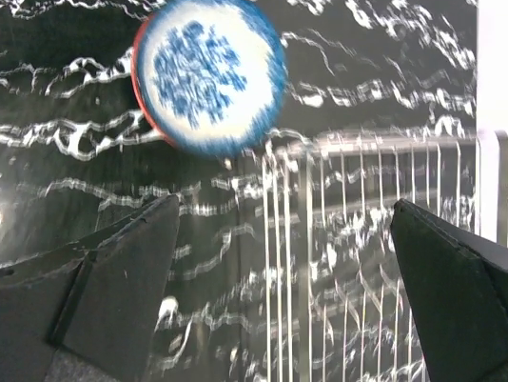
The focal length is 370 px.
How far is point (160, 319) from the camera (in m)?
0.322
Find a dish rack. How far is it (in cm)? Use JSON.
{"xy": [338, 312], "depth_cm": 44.5}
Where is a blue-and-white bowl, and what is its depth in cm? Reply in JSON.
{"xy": [209, 62], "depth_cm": 29.9}
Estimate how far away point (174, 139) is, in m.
0.266
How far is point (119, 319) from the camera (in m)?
0.098
